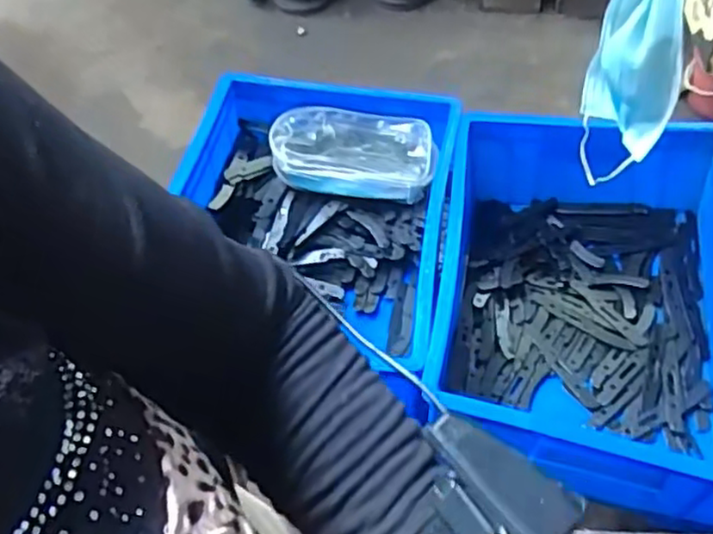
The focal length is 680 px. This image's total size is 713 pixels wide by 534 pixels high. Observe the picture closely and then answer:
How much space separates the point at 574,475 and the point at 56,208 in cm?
47.5

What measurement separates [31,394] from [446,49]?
1.994 m

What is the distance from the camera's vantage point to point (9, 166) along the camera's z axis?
21.1 cm

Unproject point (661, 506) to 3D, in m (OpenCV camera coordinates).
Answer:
(0.263, 0.206, 0.585)

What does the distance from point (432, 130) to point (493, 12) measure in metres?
1.415

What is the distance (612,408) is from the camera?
67.2 cm

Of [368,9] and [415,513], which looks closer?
[415,513]

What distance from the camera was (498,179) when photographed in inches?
32.62

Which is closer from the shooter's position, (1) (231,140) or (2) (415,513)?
(2) (415,513)

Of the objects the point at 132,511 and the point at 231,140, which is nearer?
the point at 132,511

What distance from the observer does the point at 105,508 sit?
0.211 m

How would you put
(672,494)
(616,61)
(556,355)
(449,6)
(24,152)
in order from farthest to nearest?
1. (449,6)
2. (556,355)
3. (672,494)
4. (616,61)
5. (24,152)

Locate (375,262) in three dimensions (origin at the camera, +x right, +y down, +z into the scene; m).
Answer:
(0.023, -0.006, 0.798)

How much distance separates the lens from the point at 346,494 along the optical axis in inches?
12.26

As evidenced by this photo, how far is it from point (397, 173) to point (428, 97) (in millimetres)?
107

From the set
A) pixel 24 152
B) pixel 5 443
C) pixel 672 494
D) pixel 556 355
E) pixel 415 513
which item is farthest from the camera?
pixel 556 355

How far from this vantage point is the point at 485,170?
823mm

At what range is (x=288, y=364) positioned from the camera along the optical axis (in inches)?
13.03

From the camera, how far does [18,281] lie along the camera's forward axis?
210 mm

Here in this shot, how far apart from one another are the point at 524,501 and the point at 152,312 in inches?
6.56

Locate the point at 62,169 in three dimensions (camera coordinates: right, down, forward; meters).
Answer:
(-0.099, -0.033, 0.234)

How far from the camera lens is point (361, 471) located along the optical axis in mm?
313

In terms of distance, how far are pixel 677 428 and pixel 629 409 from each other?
46mm
